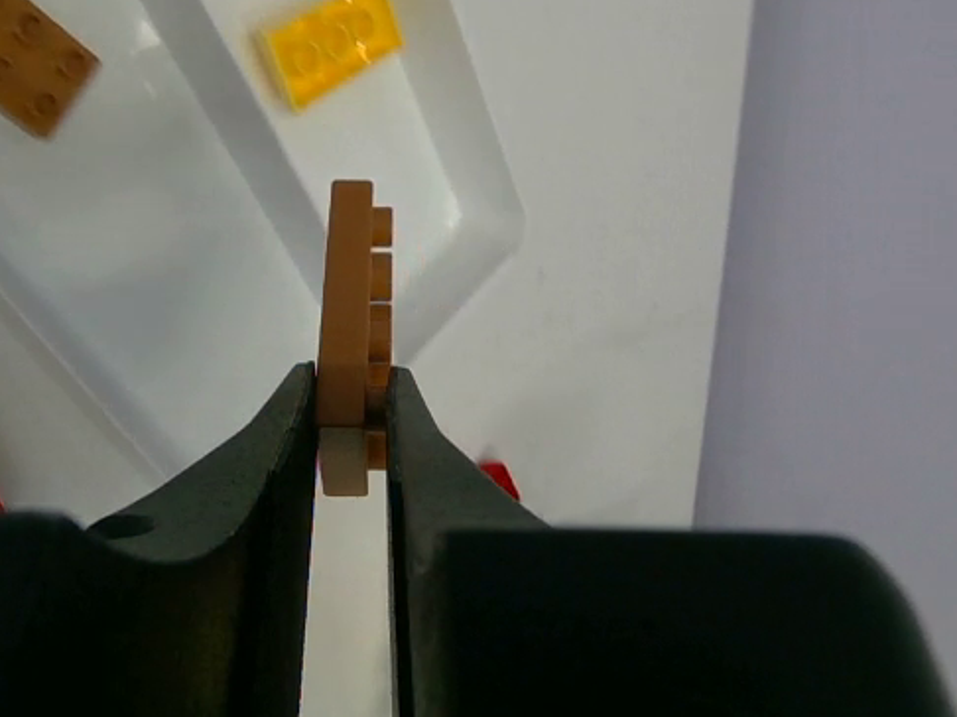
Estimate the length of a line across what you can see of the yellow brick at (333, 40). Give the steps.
Actual size ~ 2.9 cm
Edge pixels: (317, 8), (350, 75)
Apparent size = sqrt((350 - 317)**2 + (75 - 8)**2) = 75 px
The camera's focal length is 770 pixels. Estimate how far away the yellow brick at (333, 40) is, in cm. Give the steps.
Depth = focal length * actual size / apparent size = 770 * 2.9 / 75 = 29.8 cm
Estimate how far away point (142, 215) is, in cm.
27.1
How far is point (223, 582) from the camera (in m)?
0.056
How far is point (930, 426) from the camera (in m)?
0.576
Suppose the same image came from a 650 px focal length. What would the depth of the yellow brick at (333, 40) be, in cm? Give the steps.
Depth = focal length * actual size / apparent size = 650 * 2.9 / 75 = 25.1 cm
